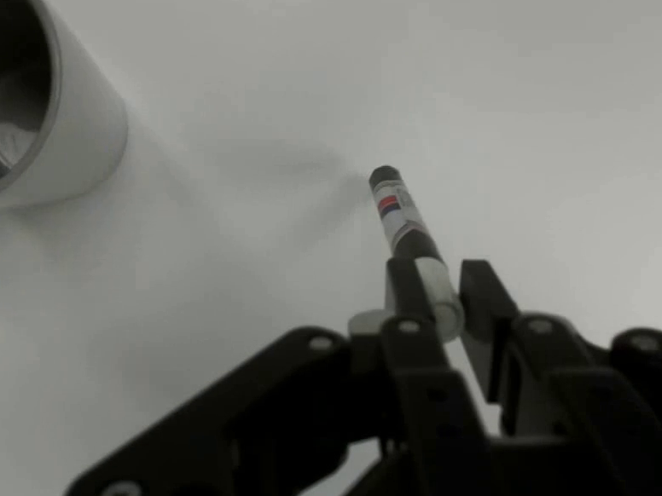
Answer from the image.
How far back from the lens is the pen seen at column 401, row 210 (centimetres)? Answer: It's about 21.8 cm away.
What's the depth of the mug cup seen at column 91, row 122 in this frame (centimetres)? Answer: Maybe 22.4 cm.
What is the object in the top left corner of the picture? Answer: A light-colored cup
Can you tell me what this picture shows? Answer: A black robotic gripper is positioned around a marker above a plain pale surface, with a light-colored cup partly visible in the upper left corner.
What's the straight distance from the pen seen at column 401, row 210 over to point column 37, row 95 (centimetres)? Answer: Somewhere around 19.5 cm.
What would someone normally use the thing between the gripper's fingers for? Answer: Writing or drawing
